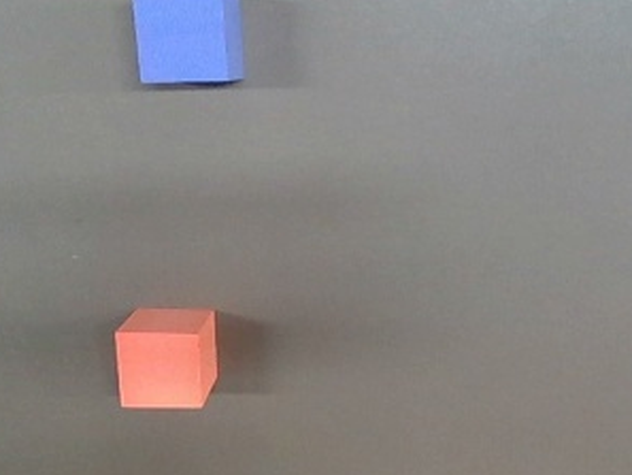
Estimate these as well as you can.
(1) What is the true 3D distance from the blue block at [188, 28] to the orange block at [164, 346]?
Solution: 9.0 in.
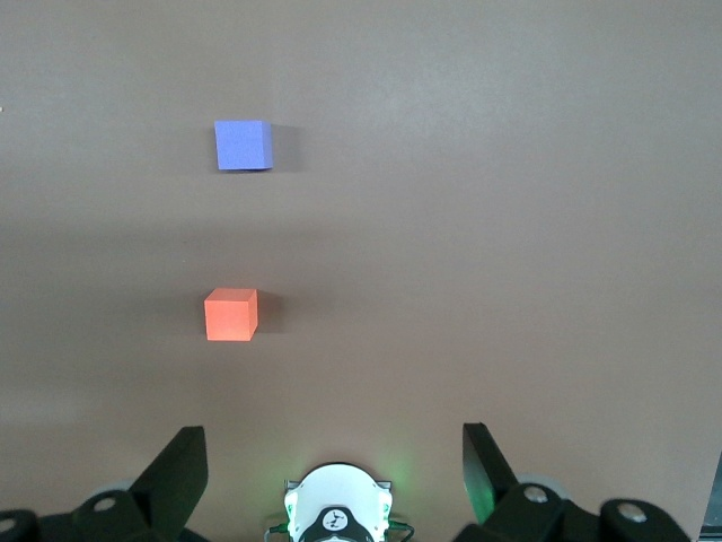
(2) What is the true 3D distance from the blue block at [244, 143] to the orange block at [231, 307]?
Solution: 8.8 in.
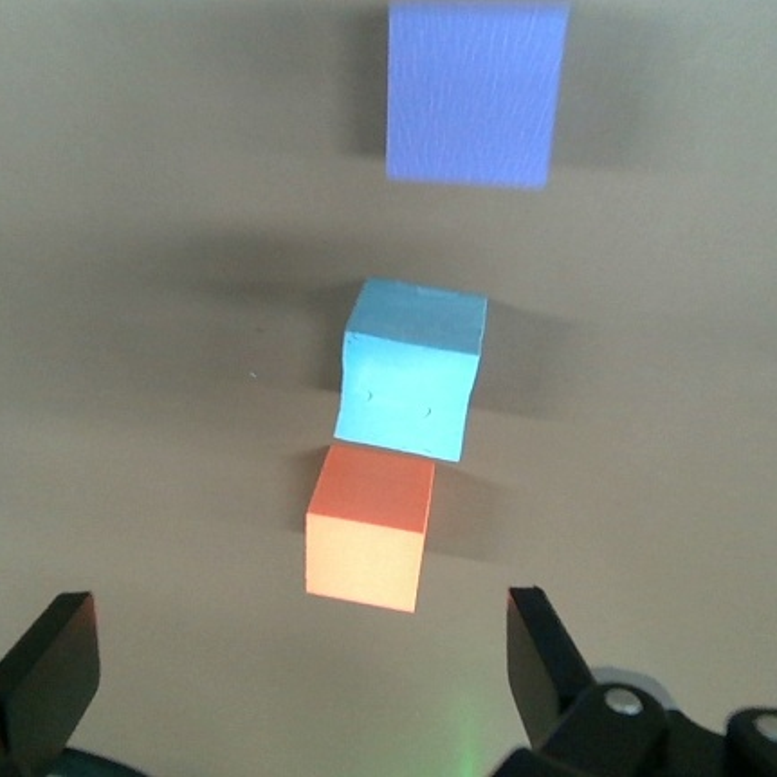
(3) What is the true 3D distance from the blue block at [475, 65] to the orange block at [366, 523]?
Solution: 9.0 in.
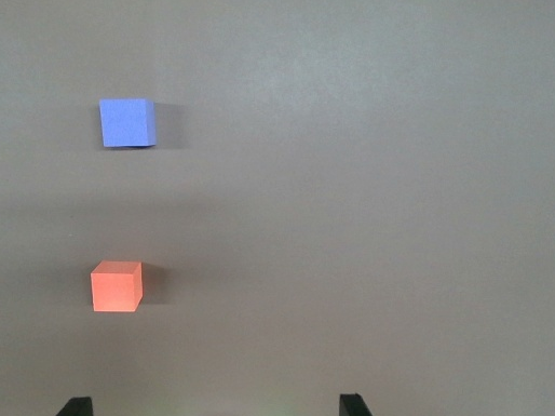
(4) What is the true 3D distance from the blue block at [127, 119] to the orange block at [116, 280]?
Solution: 9.0 in.
